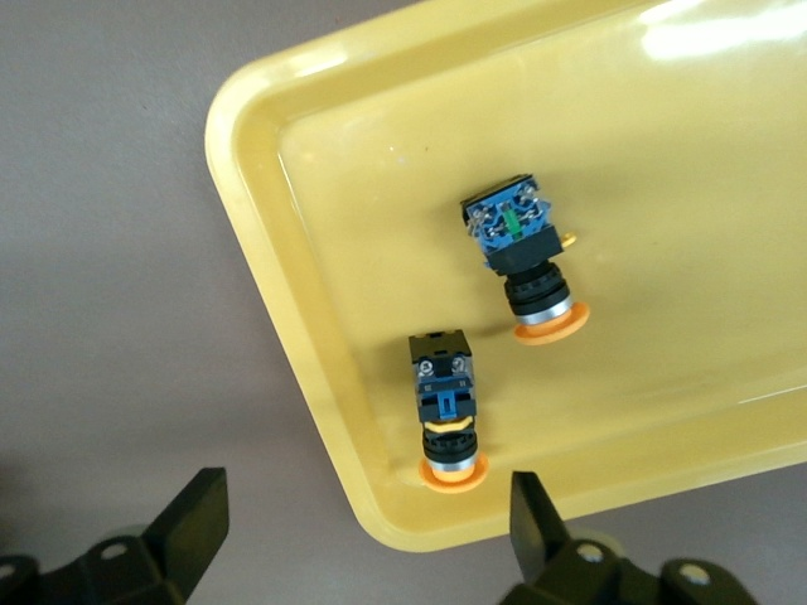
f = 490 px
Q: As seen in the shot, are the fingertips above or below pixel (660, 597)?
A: Above
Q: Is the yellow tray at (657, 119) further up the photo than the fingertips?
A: Yes
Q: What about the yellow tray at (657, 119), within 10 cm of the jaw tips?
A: No
